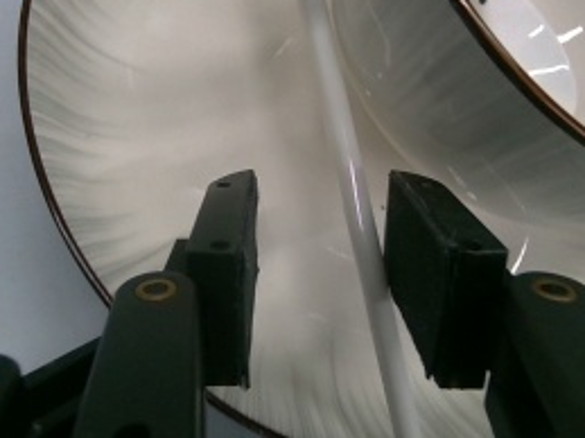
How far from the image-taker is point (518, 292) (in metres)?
0.071

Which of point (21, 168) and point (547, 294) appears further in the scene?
point (21, 168)

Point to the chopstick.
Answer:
(337, 125)

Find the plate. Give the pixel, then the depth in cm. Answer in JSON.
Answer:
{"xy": [134, 102], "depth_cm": 12.1}

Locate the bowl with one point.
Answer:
(518,59)

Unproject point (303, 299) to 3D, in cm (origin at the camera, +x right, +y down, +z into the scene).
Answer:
(0.3, 2.0, 12.3)

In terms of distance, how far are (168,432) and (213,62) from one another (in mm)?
108

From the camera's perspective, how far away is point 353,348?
0.121 m

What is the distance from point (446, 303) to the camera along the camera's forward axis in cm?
7.5

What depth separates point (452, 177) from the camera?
0.097m

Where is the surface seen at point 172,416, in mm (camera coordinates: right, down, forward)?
(-12, 20, 50)

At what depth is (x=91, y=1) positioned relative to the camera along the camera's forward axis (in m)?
0.113

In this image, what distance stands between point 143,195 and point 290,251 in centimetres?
4.0

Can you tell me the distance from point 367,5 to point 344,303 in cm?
7.0

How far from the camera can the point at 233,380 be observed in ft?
0.250

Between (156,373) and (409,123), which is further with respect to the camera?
(409,123)

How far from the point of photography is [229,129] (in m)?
0.133

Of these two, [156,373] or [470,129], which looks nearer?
[156,373]

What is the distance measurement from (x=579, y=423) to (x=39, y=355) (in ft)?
0.345

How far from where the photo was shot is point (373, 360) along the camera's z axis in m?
0.121
